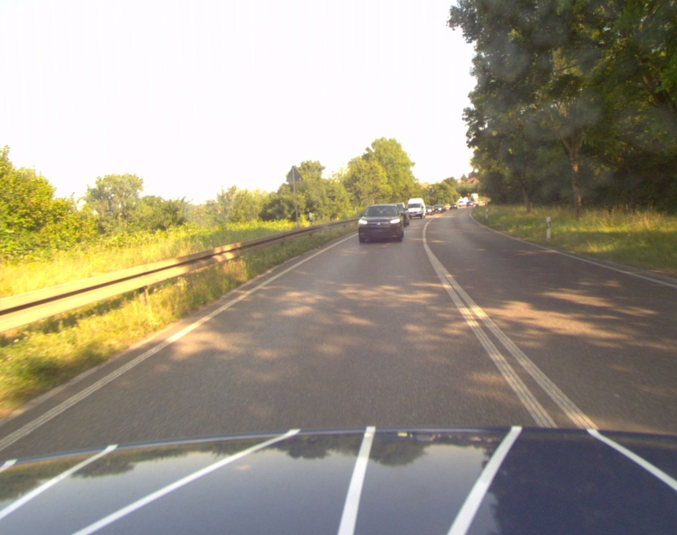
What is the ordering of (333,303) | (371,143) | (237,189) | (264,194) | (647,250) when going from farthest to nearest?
(371,143) → (264,194) → (237,189) → (647,250) → (333,303)

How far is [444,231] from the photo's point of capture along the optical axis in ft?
80.7

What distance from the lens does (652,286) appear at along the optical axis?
7.80m

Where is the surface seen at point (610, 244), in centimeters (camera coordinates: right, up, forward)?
(919, 78, 1378)

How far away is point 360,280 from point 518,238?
496 inches

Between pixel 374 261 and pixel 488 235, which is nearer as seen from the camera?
pixel 374 261

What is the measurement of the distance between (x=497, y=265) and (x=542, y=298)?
3.95 meters

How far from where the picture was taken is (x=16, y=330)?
15.1ft

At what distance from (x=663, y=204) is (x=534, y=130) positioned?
10997mm

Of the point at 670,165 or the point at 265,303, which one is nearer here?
the point at 265,303

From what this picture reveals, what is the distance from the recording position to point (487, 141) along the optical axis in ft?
112

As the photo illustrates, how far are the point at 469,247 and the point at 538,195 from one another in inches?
1950

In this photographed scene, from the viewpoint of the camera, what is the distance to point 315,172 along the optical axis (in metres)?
52.2

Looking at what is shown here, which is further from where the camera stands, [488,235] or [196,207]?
[196,207]

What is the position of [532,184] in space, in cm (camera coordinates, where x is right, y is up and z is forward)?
(2822, 1190, 5898)

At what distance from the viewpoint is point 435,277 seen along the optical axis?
9.69 metres

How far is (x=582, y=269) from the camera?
32.9 feet

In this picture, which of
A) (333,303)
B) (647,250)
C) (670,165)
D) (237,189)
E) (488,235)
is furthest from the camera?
(237,189)

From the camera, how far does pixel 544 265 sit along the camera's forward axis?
10.8m

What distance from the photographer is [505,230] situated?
25.1m

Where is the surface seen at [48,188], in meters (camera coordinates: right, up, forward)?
(-11.06, 3.14, 17.36)

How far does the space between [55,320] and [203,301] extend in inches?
115

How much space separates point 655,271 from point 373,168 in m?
61.5
